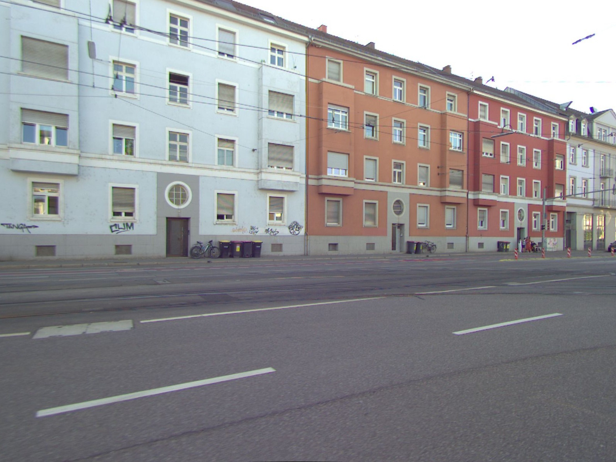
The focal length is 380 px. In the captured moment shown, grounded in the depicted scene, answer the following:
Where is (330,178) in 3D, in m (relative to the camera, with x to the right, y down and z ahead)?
(1.62, -3.66, 27.82)

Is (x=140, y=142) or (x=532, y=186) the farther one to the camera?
(x=532, y=186)

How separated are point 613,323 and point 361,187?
24.3 metres

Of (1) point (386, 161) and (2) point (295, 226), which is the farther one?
(1) point (386, 161)

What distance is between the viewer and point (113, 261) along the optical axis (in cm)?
1939

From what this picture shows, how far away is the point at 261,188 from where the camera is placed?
2553 centimetres

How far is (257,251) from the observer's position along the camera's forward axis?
81.2 ft

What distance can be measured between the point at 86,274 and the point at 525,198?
43.3 metres

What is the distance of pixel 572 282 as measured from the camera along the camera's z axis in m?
11.5

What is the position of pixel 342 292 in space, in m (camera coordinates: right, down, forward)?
(0.82, 1.42, 9.08)

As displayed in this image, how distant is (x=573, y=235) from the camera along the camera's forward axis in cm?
4805

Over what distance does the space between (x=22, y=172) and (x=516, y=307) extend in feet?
71.8

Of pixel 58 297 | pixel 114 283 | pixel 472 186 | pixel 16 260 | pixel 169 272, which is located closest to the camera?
pixel 58 297

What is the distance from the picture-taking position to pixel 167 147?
22.6 m

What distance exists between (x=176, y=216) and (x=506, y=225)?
3380 cm

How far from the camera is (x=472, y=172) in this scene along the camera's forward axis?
37176 millimetres

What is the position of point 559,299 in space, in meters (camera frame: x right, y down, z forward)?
(5.46, 1.43, 8.36)

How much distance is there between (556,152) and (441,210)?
66.8 feet

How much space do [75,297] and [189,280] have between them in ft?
11.3

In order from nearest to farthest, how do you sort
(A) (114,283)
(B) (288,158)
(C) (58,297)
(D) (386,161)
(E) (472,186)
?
(C) (58,297), (A) (114,283), (B) (288,158), (D) (386,161), (E) (472,186)

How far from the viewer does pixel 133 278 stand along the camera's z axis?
11613 mm

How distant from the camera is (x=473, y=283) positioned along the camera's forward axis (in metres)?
11.2
